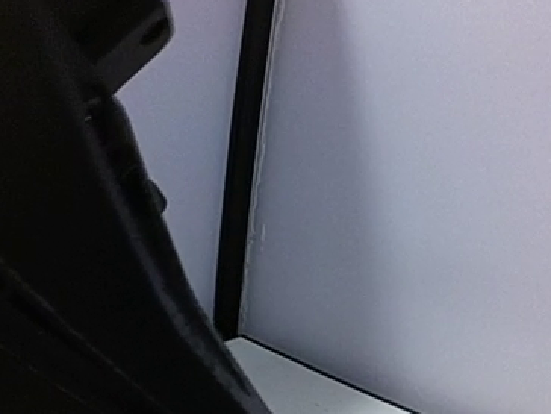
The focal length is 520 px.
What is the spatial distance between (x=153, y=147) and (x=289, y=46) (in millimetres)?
250

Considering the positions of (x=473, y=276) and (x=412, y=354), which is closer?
(x=473, y=276)

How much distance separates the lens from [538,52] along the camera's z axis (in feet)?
1.70

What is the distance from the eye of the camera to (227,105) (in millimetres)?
802

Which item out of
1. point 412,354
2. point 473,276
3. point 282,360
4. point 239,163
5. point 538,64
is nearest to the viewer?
point 538,64

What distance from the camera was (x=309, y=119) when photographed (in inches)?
28.68

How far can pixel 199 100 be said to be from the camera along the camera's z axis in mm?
755

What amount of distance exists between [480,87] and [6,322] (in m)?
0.60

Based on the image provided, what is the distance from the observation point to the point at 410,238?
0.63 metres

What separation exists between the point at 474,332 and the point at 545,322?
0.09 m

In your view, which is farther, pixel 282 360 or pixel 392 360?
pixel 282 360

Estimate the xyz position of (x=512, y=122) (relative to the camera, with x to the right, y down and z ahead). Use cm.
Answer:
(26.6, -10.1, 54.2)

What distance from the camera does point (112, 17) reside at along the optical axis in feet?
0.30

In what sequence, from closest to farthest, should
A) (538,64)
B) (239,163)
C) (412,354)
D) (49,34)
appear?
(49,34), (538,64), (412,354), (239,163)

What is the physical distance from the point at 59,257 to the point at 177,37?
2.304 ft

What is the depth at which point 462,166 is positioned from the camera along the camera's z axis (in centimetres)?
58.2

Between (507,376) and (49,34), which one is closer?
(49,34)

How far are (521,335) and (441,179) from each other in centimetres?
20.7

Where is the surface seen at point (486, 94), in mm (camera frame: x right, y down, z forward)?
(243, -135, 561)

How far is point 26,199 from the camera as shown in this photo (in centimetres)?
4.7

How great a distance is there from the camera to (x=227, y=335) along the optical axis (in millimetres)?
802

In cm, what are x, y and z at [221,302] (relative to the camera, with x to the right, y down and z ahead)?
(-8.5, 14.8, 79.7)

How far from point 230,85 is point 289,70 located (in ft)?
0.34
